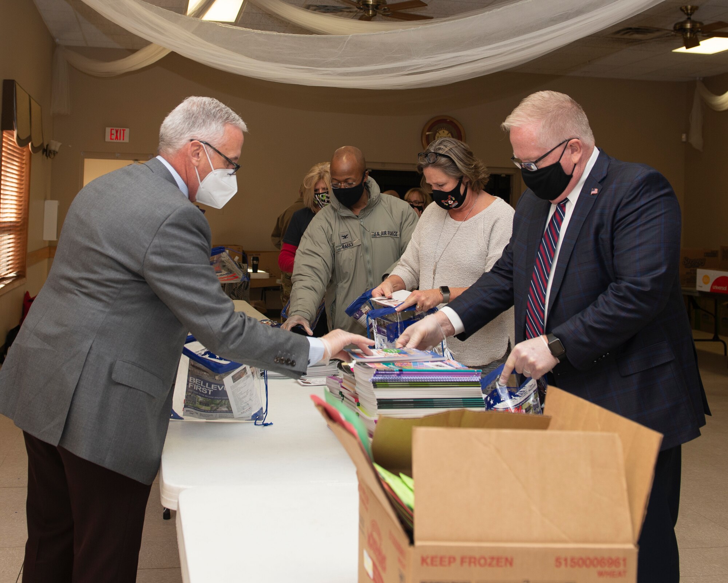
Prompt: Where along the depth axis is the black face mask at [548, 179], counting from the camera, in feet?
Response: It's roughly 9.5 feet from the lens.

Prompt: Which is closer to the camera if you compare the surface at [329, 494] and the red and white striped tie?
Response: I'd say the surface at [329, 494].

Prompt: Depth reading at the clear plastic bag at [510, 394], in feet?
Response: The clear plastic bag at [510, 394] sits about 8.9 feet away.

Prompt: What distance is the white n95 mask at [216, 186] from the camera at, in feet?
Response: Roughly 9.5 feet.

